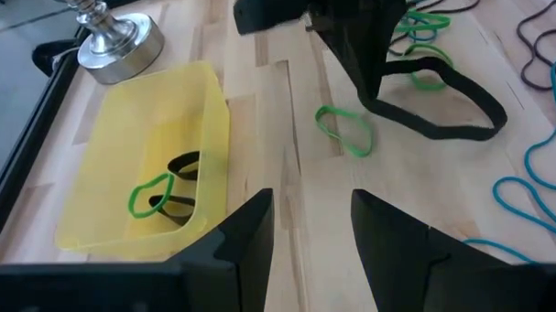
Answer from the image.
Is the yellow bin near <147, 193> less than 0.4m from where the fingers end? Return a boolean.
True
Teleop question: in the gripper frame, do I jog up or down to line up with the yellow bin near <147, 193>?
Down
